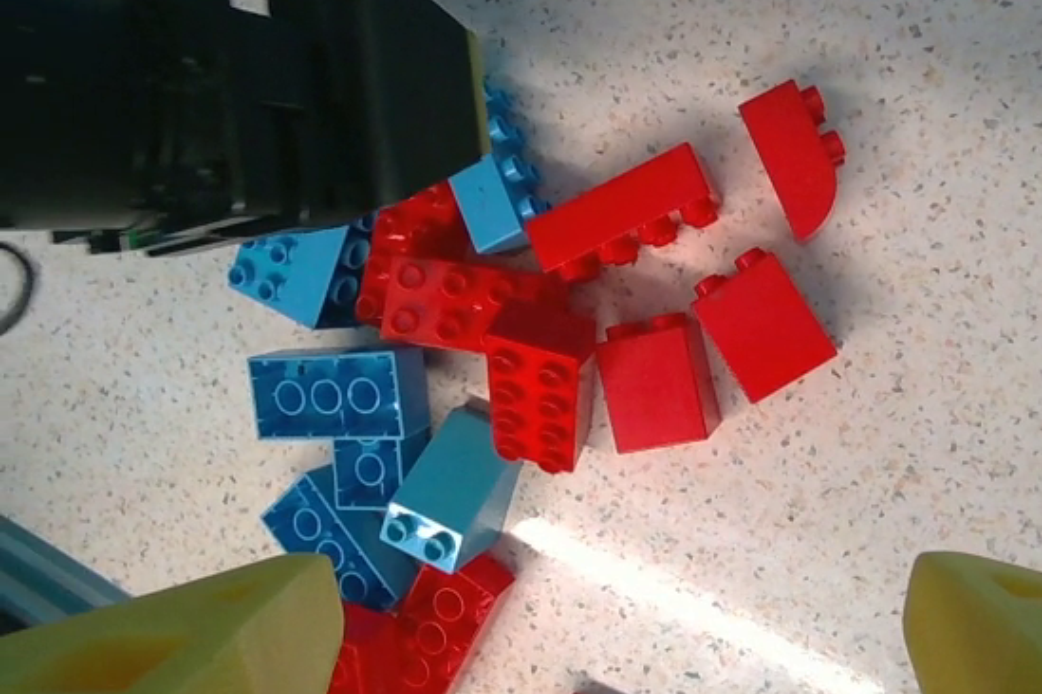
1. Toward the blue brick at pixel (448, 509) in the image: is the red block at pixel (769, 338) moved up or down?
down
2. Which horizontal direction does the red block at pixel (769, 338) take toward the blue brick at pixel (448, 509) in this image, right or left?
left
3. As the image shows it, is the red lego at pixel (803, 158) left or right of the blue brick at pixel (448, 509)?
right
4. To get to the red lego at pixel (803, 158), what vertical direction in the photo does the blue brick at pixel (448, 509) need to move in?
up
5. Is the red block at pixel (769, 338) too wide for fingers limited to a 6 centimeters opening? (yes/no)
no
